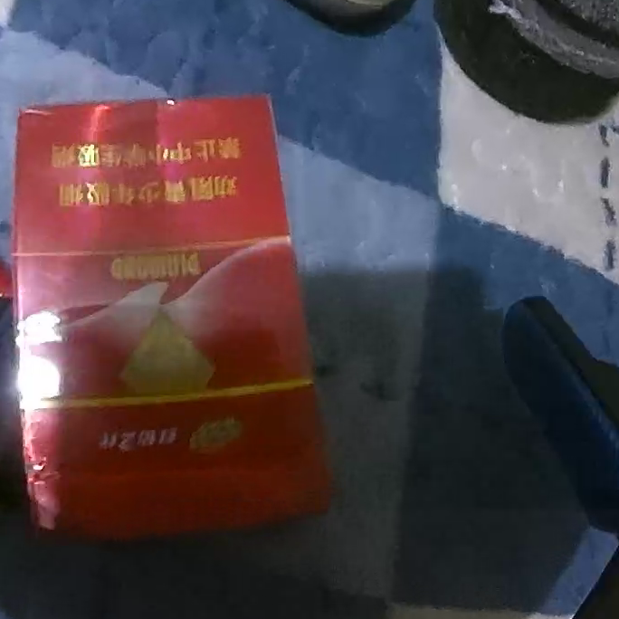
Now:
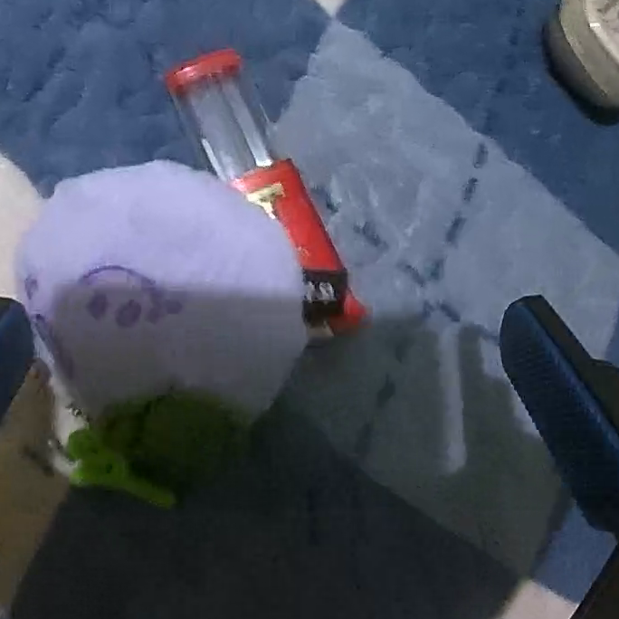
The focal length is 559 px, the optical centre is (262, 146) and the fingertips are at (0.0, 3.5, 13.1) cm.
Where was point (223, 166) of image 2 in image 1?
out of view
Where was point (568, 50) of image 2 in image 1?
out of view
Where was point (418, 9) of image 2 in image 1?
out of view
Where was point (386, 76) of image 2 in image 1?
[66, 71]
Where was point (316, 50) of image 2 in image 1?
out of view
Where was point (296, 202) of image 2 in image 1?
out of view
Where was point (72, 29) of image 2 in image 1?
out of view
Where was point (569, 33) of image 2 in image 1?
out of view
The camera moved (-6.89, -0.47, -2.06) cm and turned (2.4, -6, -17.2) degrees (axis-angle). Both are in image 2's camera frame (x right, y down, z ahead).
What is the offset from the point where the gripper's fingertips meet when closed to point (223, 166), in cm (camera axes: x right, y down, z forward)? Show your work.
In image 1: out of view, so can't triangulate
Depth by eye ≈ 14.1 cm
Right of the camera = (x − centre x) × depth / focal length = (223 − 262) × 14.1 / 559 = -1.0 cm
Down from the camera = (y − centre y) × depth / focal length = (166 − 146) × 14.1 / 559 = 0.5 cm
From the fingertips = (right, down, depth) − fingertips = (-1.0, 0.5, 14.1) − (0.0, 3.5, 13.1) = (-1.0, -3.0, 1.0) cm
Between the fingers? no
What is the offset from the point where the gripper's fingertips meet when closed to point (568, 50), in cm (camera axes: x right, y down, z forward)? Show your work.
In image 1: out of view, so can't triangulate
Depth by eye ≈ 16.5 cm
Right of the camera ≈ 10.3 cm
Down from the camera ≈ -3.2 cm
From the fingertips = (right, down, depth) − fingertips = (10.3, -3.2, 16.5) − (0.0, 3.5, 13.1) = (10.3, -6.7, 3.4) cm
Between the fingers? no
